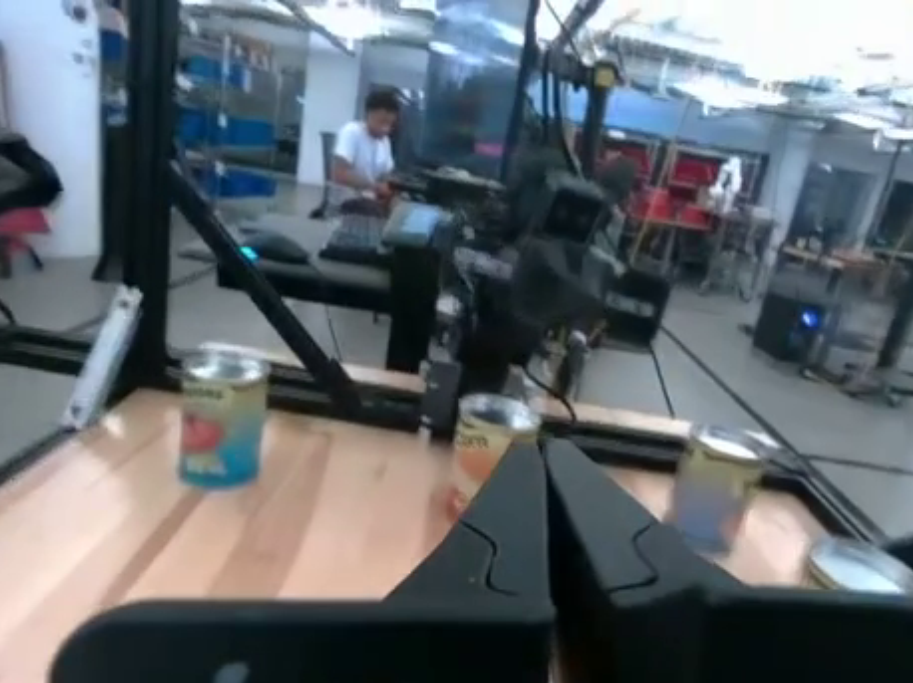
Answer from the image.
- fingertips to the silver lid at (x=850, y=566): 38 centimeters
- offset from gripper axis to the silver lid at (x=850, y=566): 23 centimeters to the right, 20 centimeters down
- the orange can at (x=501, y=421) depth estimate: 53 centimeters
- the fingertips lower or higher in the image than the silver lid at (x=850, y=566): higher
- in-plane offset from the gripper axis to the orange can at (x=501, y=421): 2 centimeters to the right, 18 centimeters down
